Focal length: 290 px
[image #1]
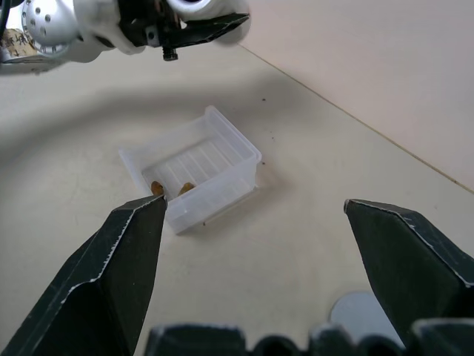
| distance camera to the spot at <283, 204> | 10.0 inches |
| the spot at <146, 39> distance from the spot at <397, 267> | 10.0 inches |
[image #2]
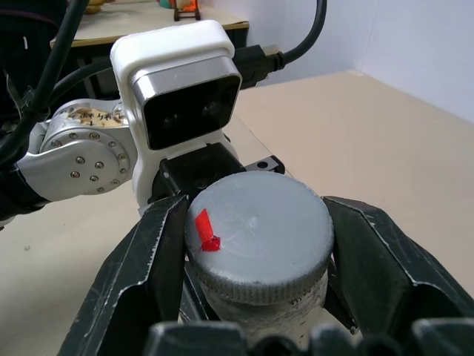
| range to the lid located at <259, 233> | 3.4 inches |
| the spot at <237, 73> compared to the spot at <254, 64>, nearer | the spot at <237, 73> |
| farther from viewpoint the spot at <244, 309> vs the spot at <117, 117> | the spot at <117, 117> |
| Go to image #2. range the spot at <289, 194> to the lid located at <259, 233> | 0.8 inches |
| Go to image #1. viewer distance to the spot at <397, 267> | 3.0 inches |
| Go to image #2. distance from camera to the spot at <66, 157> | 7.0 inches |
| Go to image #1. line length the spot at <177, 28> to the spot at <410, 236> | 10.0 inches |
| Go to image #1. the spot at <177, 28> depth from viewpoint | 10.2 inches |
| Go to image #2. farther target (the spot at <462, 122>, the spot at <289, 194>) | the spot at <462, 122> |
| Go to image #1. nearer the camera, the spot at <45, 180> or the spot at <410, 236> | the spot at <410, 236> |
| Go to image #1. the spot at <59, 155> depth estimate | 12.7 inches |
